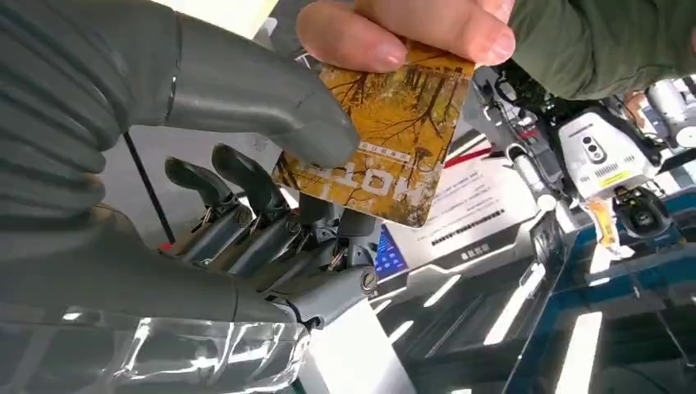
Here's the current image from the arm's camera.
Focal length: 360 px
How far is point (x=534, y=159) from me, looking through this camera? It's about 182.4 centimetres away.
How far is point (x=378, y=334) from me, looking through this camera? It's about 358.5 centimetres away.
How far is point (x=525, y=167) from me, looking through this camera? It's about 185.1 centimetres away.
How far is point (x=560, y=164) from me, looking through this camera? It's about 174.9 centimetres away.
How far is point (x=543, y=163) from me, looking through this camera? It's about 181.4 centimetres away.
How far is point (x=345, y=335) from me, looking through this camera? It's about 337.2 centimetres away.
